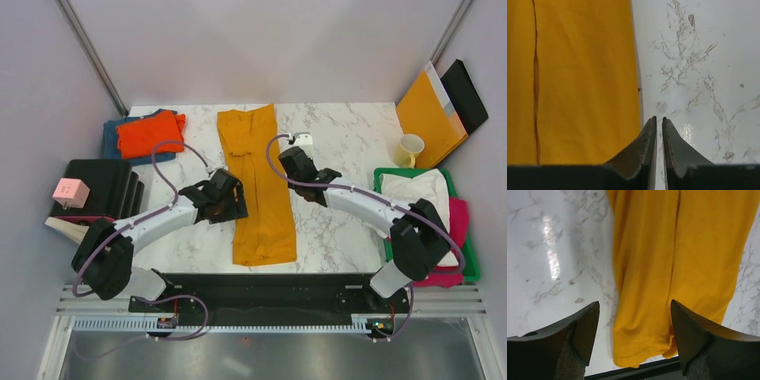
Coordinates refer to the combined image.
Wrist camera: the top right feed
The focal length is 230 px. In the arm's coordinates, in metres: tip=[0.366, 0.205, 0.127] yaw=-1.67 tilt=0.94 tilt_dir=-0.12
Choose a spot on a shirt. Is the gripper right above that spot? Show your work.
Shirt: pixel (559, 57)
Where the gripper would land: (657, 117)
Offset right in the picture ≈ -0.108 m
Offset up in the picture ≈ 0.067 m
Picture right, in the arm's axes = (cos(yaw), sin(yaw)) = (cos(-1.67), sin(-1.67)) = (-0.099, -0.995)
Picture up, in the arm's axes = (-sin(yaw), cos(yaw)) = (0.995, -0.099)
Move = offset right × picture right + offset up × picture up = -0.108 × (-0.099, -0.995) + 0.067 × (0.995, -0.099) = (0.077, 0.101) m
New position = tip + move = (0.366, 0.205) + (0.077, 0.101) = (0.443, 0.306) m
Distance to move = √(0.077² + 0.101²) = 0.127 m
Lined up (within 0.02 m)? 0.127 ≥ 0.02, so no
